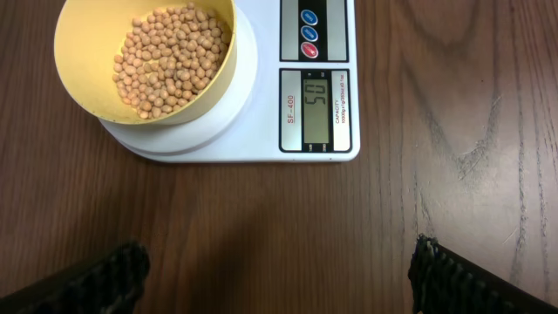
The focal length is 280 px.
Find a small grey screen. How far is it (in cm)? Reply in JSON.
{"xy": [316, 108], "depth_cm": 21.7}
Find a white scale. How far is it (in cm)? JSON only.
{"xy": [254, 131], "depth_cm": 21.5}
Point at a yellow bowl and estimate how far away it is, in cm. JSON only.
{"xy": [83, 83], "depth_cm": 18.4}
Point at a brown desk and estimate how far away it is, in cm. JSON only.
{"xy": [262, 219], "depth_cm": 22.0}
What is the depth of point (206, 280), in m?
0.216
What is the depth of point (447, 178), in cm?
21.2
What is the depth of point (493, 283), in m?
0.066
